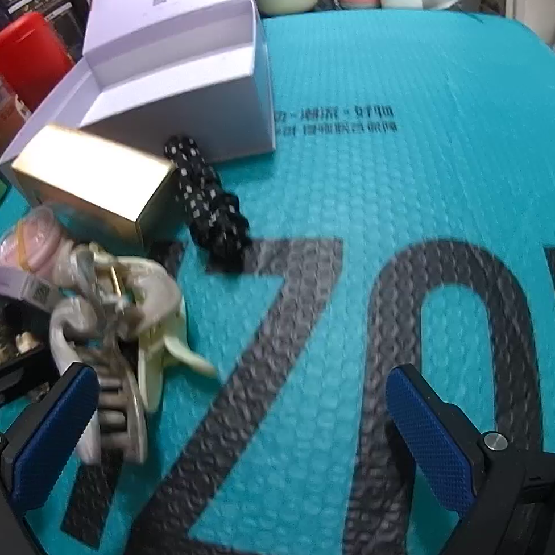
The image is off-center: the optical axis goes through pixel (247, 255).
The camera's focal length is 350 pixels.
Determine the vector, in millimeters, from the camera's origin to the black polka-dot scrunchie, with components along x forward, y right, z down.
(169, -11, -16)
